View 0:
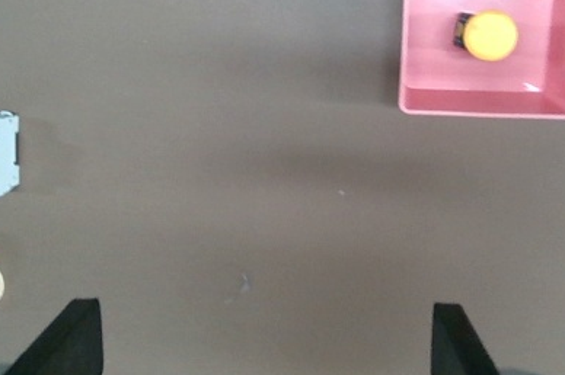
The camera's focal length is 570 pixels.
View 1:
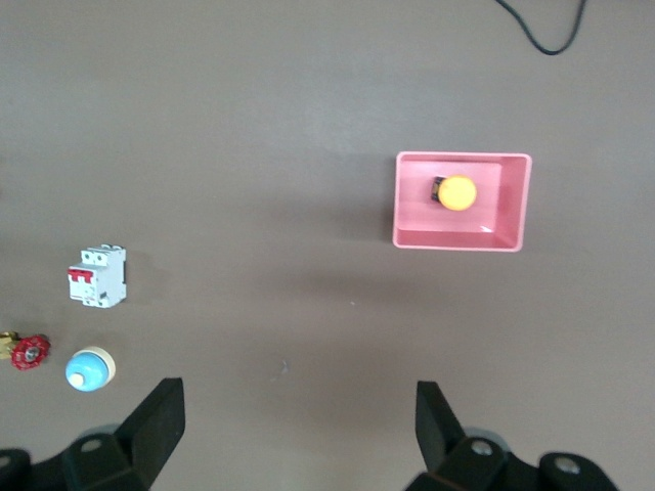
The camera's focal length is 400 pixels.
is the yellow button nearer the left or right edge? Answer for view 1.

right

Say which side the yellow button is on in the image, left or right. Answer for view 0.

right

